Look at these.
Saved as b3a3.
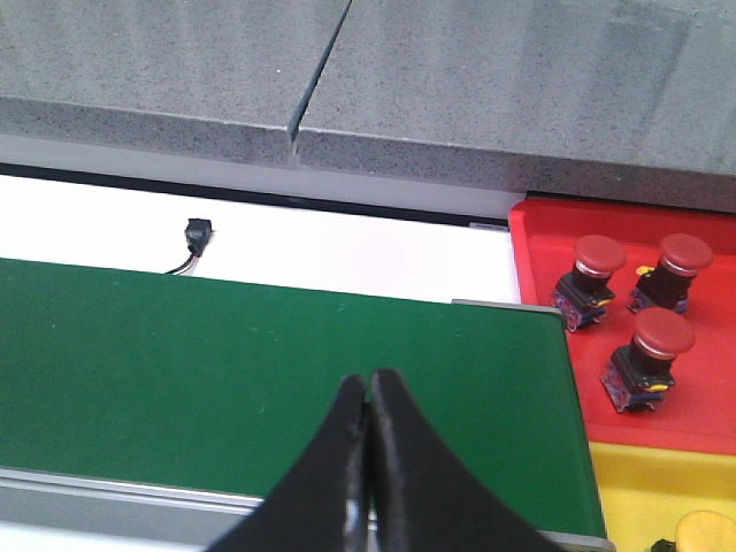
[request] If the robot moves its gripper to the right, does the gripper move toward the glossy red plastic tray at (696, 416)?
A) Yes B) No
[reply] A
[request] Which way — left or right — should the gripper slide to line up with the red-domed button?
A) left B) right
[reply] B
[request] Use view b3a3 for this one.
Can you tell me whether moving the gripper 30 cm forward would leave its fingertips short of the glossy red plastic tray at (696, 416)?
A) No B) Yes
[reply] A
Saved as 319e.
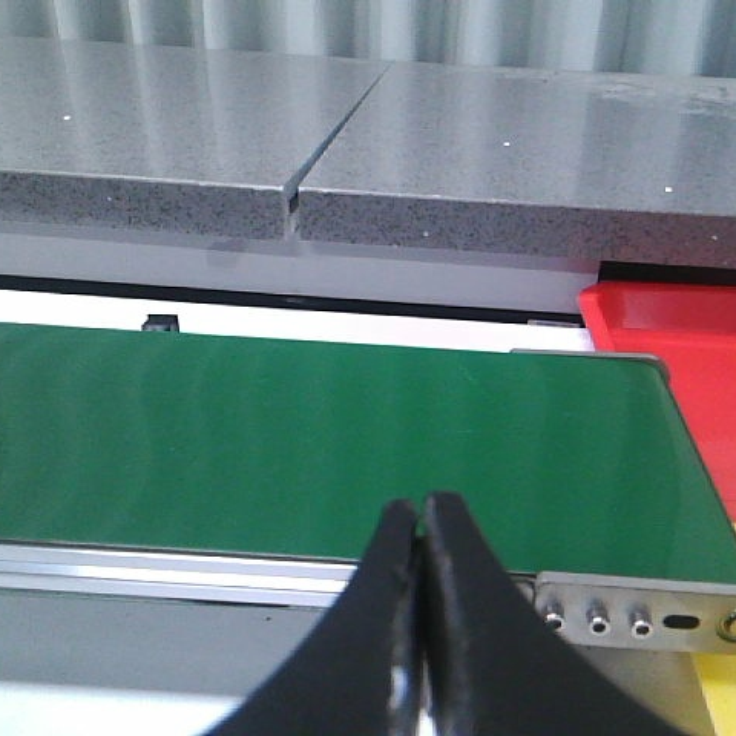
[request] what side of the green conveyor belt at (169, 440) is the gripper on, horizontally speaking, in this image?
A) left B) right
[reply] B
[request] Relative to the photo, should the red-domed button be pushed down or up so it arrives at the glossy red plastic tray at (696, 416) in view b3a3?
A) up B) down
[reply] B
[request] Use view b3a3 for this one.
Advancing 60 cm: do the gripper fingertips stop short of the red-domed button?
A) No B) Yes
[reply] A
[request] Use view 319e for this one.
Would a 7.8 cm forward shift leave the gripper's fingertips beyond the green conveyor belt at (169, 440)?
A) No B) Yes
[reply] A
